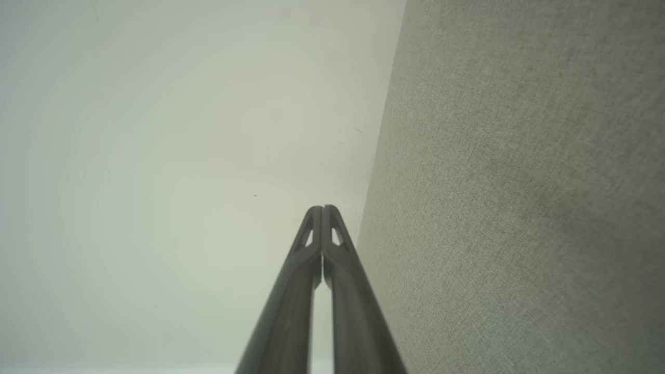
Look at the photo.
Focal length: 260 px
How far off is the spot at pixel (511, 228) from whoever took this picture? In cm, please.
16 cm.

the spot at pixel (499, 331) further than 8 cm from cam
(yes/no)
yes

Does the spot at pixel (580, 133) appear closer to the camera than the spot at pixel (502, 294) in this picture? (yes/no)
yes

Depth to the spot at pixel (527, 203), please. In cm, please.
Maybe 15 cm.

